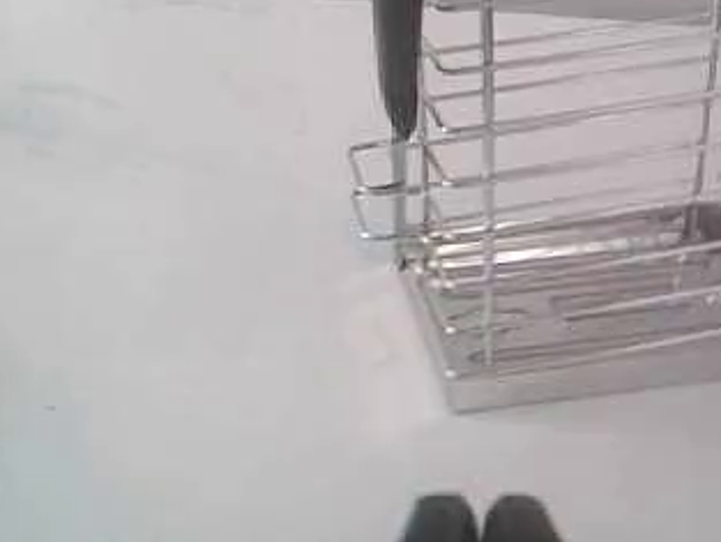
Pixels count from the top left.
[request] Which is farther away in this picture, the spot at pixel <639, 349> or the spot at pixel <93, 483>?
a) the spot at pixel <639, 349>
b) the spot at pixel <93, 483>
[reply] a
[request] How far away from the viewer does the spot at pixel <448, 171> sit?
a) 56.5 cm
b) 34.1 cm
[reply] a
[request] Is the spot at pixel <252, 164> nearer to the point the photo was taken from than the spot at pixel <24, 257>?
a) Yes
b) No
[reply] b
[request] I'd like the distance from the camera to the spot at pixel <185, 222>.
a) 51.3 cm
b) 136.1 cm
c) 31.5 cm
d) 83.5 cm
[reply] a
[request] What's the range from the camera to the spot at pixel <646, 1>?
a) 75.8 cm
b) 152.3 cm
[reply] a
